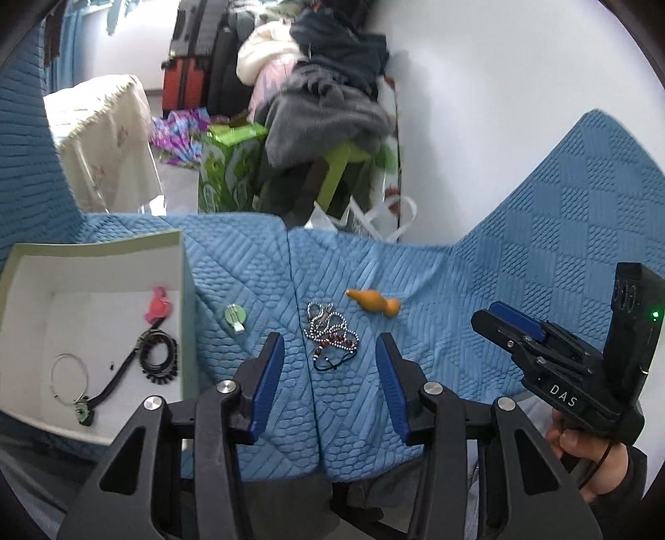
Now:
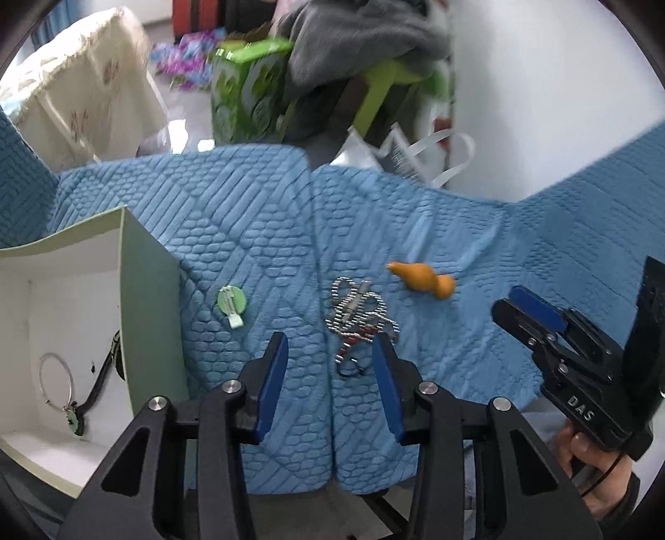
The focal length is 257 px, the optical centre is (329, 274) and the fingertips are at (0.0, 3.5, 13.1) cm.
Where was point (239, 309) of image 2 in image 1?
[241, 320]
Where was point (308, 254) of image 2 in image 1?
[288, 286]
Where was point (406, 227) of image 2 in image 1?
[359, 268]
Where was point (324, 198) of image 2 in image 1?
[297, 250]
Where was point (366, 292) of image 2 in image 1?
[332, 311]
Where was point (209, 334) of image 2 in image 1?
[217, 339]
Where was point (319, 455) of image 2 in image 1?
[307, 437]
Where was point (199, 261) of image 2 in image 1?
[210, 289]
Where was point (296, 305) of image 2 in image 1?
[281, 320]
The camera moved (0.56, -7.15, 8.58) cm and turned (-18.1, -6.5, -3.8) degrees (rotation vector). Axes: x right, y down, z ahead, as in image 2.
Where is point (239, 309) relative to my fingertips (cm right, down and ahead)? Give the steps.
Same point in image 1: (241, 320)
Lens distortion: small
Without the rotation = (241, 320) rotated by (18.1, 6.5, 3.8) degrees = (273, 233)
Parallax in y = 233 - 309 = -76 px
Pixels from centre = 233 - 274 = -41 px
Depth = (focal length * move down - pixels from centre * move ahead) / parallax = (257 * (-7.15) - (-41) * 8.58) / (-76) = (-1837.55 - (-351.78)) / (-76) = -1485.77 / (-76) = 19.5 cm
Right of the camera: about -7.2 cm
Down from the camera: about 2.9 cm
From the fingertips = (right, down, depth) - fingertips = (-7.2, 2.9, 19.5) - (0.0, 3.5, 13.1) = (-7.2, -0.6, 6.4) cm
Between the fingers? no
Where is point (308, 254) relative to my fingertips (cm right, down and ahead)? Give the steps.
Same point in image 1: (288, 286)
Lens distortion: small
Without the rotation = (288, 286) rotated by (18.1, 6.5, 3.8) degrees = (319, 202)
Parallax in y = 202 - 254 = -52 px
Pixels from centre = 202 - 274 = -72 px
Depth = (focal length * move down - pixels from centre * move ahead) / parallax = (257 * (-7.15) - (-72) * 8.58) / (-52) = (-1837.55 - (-617.76)) / (-52) = -1219.79 / (-52) = 23.5 cm
Right of the camera = (x - centre x) * depth / focal length = (308 - 329) * 23.5 / 257 = -1.9 cm
Down from the camera = (y - centre y) * depth / focal length = (254 - 274) * 23.5 / 257 = -1.8 cm
From the fingertips = (right, down, depth) - fingertips = (-1.9, -1.8, 23.5) - (0.0, 3.5, 13.1) = (-1.9, -5.3, 10.4) cm
Between the fingers? no
